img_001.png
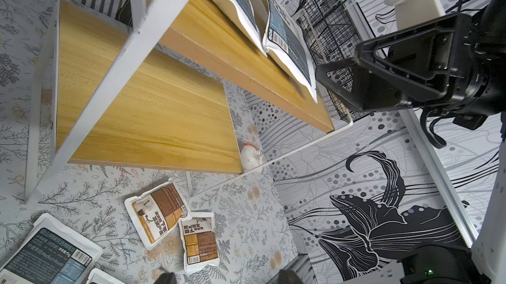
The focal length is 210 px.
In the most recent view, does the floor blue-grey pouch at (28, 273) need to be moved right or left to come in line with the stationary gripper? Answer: right
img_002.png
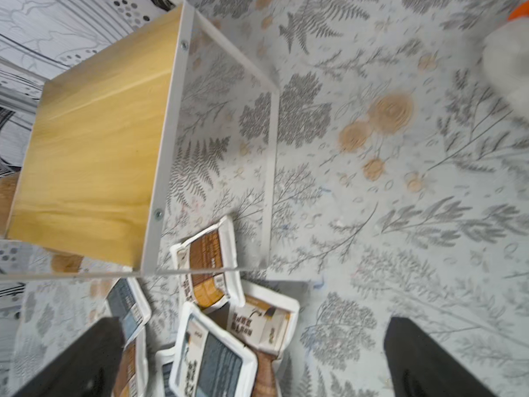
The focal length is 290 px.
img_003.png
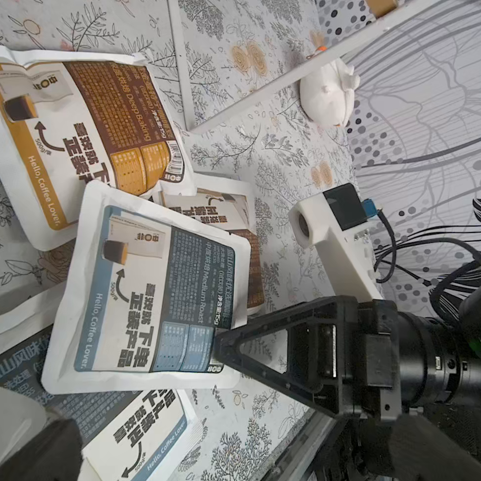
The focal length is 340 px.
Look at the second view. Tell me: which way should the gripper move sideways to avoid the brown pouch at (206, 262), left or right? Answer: right
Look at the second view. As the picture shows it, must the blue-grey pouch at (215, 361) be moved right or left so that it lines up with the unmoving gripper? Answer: right
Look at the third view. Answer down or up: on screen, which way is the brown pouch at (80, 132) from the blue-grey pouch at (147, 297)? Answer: up
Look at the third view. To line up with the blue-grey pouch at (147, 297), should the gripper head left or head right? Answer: left
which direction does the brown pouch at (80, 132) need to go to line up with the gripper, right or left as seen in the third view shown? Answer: right
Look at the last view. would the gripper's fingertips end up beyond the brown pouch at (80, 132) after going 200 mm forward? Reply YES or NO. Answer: YES.
